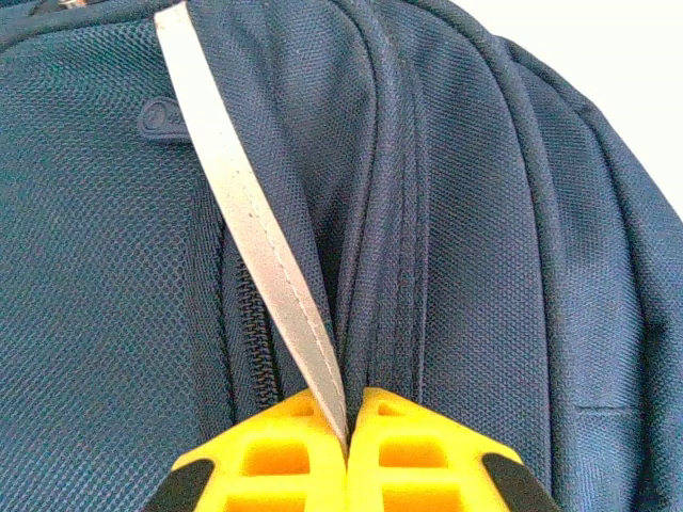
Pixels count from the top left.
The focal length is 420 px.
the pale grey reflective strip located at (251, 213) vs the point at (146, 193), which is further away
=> The point at (146, 193), by depth.
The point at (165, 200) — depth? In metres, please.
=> I'd estimate 0.11 m.
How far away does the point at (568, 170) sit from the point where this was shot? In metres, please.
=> About 0.12 m.
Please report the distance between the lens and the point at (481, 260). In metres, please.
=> 0.10 m from the camera.
